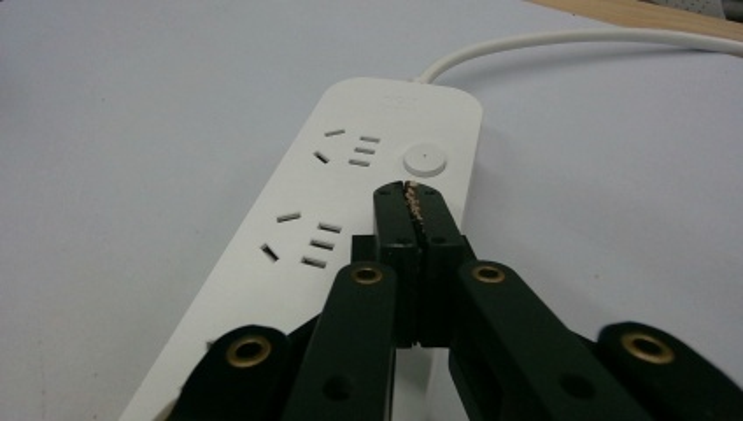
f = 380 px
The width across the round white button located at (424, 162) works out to 1.4 centimeters.
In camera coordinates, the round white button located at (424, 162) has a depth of 12.8 centimeters.
